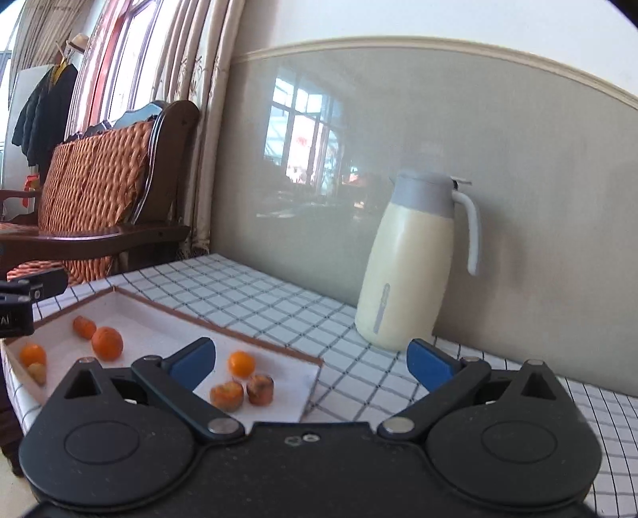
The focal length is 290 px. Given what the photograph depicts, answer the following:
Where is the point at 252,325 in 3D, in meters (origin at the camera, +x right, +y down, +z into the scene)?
(-0.094, 0.087, 0.461)

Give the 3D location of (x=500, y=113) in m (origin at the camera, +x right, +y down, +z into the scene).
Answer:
(0.340, -0.284, 0.402)

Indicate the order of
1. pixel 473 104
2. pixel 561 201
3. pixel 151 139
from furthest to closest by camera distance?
pixel 151 139 → pixel 473 104 → pixel 561 201

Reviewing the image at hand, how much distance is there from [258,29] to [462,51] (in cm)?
57.4

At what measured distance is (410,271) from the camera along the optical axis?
0.409 m

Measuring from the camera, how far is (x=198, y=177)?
739 mm

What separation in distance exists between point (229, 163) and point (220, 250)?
0.794 ft

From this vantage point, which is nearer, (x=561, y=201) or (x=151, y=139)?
(x=561, y=201)

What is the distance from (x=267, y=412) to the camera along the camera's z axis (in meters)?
0.287

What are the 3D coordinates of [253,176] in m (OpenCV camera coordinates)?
(-0.147, -0.236, 0.711)

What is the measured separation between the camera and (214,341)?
13.85 inches

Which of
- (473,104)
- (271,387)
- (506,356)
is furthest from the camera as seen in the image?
(506,356)

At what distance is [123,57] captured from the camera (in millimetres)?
1348

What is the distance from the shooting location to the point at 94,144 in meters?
0.883

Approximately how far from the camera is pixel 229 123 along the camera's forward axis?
723 millimetres

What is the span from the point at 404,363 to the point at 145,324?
387 millimetres

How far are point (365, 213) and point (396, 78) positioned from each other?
0.294 m

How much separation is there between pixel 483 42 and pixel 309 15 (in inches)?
17.44

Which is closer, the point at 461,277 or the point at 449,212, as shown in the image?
the point at 449,212

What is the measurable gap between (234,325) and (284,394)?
172 millimetres

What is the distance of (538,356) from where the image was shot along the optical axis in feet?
1.413

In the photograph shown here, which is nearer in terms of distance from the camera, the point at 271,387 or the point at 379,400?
the point at 271,387

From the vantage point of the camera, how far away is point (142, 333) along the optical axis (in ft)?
1.196
